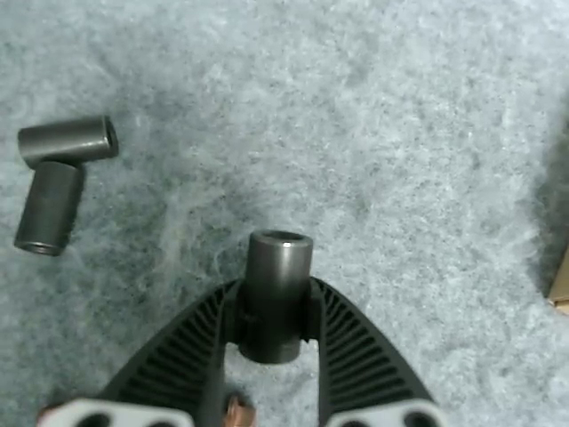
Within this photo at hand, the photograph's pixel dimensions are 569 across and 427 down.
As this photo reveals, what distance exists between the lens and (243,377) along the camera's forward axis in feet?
0.49

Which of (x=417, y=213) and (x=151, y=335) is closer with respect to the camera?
(x=151, y=335)

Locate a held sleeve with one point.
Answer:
(280, 258)

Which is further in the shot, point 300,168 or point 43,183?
point 300,168

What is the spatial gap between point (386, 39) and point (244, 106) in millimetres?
88

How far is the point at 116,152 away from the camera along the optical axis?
173mm

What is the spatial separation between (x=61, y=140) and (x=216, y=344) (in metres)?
0.12

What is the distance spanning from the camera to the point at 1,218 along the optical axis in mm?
159

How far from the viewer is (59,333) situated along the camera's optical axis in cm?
14.8

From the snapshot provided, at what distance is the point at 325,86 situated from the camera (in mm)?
199

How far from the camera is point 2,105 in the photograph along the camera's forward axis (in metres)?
0.18

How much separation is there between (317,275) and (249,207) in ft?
0.13

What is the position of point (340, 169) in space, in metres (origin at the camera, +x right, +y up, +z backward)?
(0.021, 0.020, -0.184)

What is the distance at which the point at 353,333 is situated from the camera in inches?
3.86

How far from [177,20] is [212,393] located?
18.5 cm

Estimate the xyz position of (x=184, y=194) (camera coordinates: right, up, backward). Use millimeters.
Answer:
(-47, 8, -171)

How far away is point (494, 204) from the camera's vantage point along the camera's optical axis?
0.19 meters

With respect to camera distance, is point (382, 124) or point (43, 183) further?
point (382, 124)
